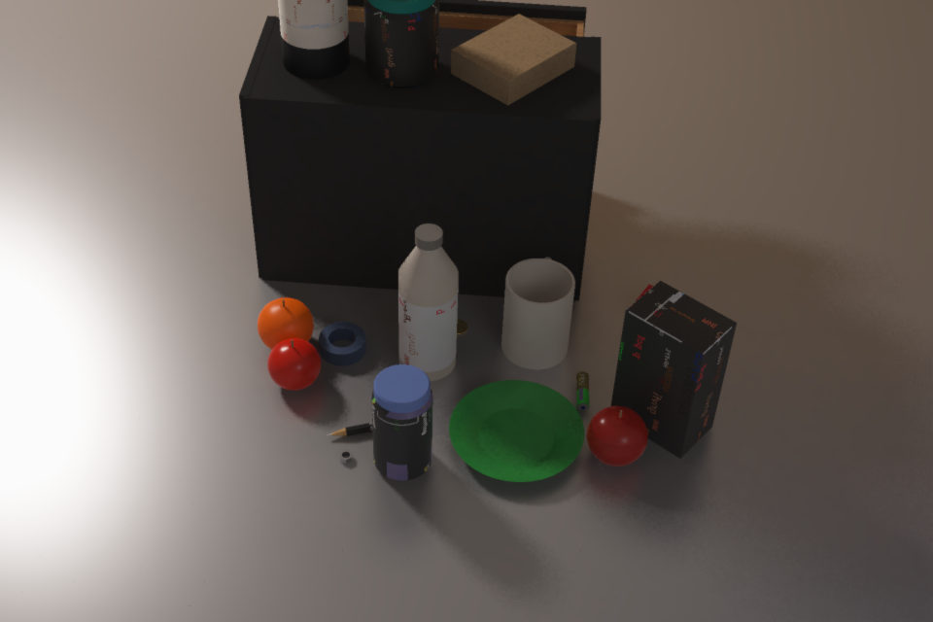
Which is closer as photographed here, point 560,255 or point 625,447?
point 625,447

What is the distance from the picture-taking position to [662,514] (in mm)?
1367

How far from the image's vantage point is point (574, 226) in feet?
4.991

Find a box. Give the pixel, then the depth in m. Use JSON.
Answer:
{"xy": [673, 365], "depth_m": 1.351}

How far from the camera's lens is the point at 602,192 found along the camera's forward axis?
69.46 inches

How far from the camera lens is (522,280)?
4.973ft

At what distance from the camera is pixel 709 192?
1.771 metres

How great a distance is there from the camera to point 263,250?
1.583 metres

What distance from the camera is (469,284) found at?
1.595m

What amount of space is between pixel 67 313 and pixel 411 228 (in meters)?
0.428

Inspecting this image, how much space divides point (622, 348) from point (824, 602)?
1.079ft

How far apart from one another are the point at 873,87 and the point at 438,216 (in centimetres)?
82.1

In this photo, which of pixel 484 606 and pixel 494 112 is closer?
pixel 484 606

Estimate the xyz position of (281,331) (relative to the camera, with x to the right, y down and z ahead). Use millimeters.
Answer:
(-212, 24, 1484)

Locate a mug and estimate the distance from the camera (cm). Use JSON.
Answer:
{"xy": [537, 323], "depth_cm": 146.5}

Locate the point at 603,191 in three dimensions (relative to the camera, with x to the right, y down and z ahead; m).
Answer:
(0.186, -0.162, 1.766)

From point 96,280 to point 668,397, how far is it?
2.367 feet

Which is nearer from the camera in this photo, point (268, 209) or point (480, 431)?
point (480, 431)

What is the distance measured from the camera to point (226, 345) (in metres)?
1.531
